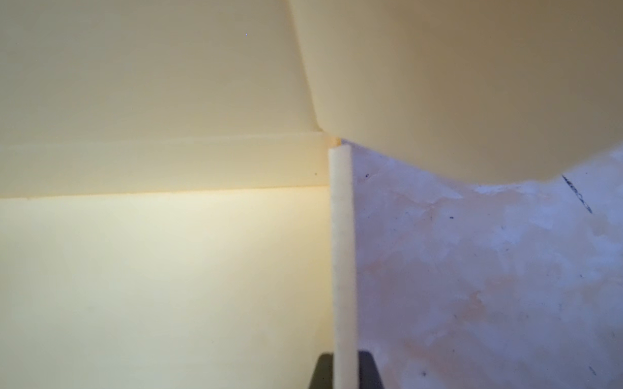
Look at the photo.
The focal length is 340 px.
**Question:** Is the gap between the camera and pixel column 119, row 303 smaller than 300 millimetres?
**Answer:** Yes

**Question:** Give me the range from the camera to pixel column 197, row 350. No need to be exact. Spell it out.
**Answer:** One hundred nineteen millimetres

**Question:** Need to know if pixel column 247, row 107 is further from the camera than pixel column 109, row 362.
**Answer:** No

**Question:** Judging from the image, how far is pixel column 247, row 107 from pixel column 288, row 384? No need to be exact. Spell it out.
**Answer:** Eighty-two millimetres

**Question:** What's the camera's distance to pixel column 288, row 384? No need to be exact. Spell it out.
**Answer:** One hundred eleven millimetres

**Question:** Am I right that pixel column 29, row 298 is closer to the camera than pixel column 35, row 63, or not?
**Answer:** No

